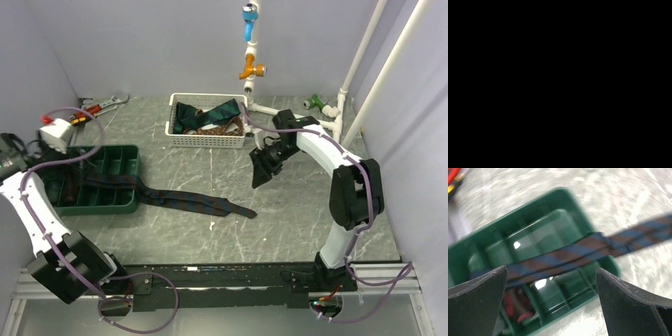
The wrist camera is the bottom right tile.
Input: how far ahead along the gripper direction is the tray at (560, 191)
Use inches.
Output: 9.0 in
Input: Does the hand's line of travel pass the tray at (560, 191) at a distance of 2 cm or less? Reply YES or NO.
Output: NO
